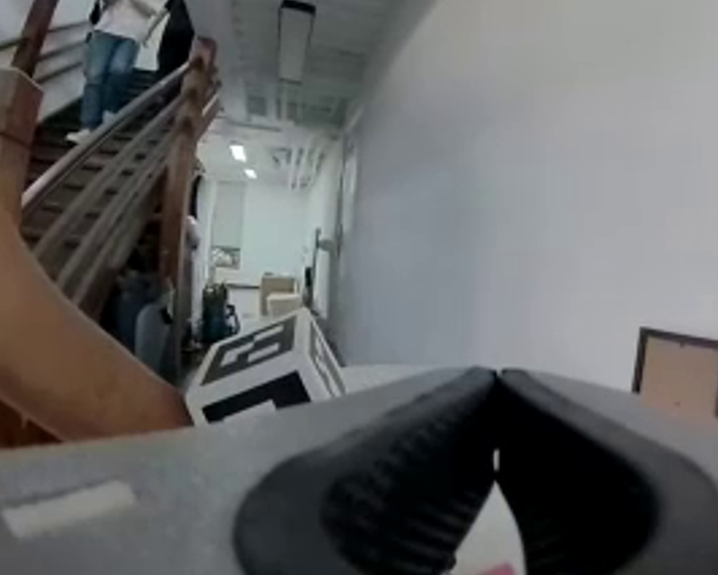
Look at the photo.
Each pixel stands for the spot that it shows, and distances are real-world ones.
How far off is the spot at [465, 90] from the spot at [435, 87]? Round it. 38 centimeters
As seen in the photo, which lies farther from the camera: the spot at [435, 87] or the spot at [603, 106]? the spot at [435, 87]
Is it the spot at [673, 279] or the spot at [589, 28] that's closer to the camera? the spot at [673, 279]
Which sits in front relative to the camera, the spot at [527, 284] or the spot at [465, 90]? the spot at [527, 284]
